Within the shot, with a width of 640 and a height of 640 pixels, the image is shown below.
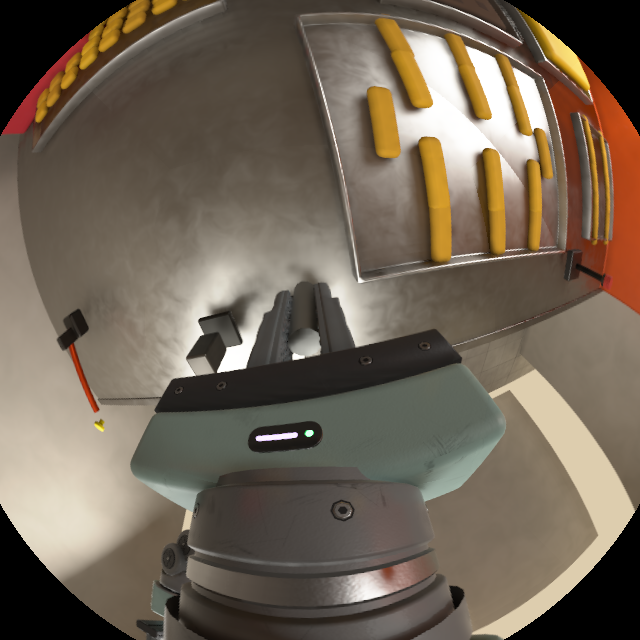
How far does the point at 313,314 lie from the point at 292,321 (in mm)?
15

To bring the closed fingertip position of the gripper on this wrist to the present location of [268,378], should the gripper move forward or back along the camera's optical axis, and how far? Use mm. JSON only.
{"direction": "back", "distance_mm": 114}

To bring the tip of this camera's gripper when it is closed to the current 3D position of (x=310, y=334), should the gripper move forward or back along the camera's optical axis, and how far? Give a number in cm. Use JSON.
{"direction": "back", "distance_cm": 5.8}

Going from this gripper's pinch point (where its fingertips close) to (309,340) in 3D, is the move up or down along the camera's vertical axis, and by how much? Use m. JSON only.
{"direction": "down", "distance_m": 0.029}

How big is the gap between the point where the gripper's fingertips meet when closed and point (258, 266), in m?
0.340

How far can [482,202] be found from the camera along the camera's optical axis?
41.1 cm

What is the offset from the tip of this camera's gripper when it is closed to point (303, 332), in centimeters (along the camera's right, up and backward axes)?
(0.4, -2.4, 5.9)

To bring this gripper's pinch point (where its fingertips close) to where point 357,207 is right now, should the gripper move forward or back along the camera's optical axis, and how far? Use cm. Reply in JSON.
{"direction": "forward", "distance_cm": 23.9}

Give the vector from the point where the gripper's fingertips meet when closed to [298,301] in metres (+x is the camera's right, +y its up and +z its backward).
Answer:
(-0.003, -0.004, 0.025)

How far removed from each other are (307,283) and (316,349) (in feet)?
0.263

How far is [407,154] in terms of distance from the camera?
14.37 inches

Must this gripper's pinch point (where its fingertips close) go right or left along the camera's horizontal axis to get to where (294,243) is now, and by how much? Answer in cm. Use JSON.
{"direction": "left", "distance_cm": 4.3}

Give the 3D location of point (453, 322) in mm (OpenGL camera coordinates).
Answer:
(404, -8, -590)

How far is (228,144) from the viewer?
0.343 m

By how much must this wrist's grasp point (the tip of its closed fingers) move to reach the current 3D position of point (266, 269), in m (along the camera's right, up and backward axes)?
(-0.109, 0.098, -0.303)

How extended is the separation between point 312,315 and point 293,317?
1.2 centimetres

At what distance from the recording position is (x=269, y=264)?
48.3cm

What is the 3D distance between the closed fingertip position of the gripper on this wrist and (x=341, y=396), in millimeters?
134

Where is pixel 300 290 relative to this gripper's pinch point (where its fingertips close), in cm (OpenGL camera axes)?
(-0.3, 0.7, 0.6)

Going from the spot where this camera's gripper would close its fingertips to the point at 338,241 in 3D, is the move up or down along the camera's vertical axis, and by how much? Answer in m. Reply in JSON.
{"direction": "up", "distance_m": 0.156}
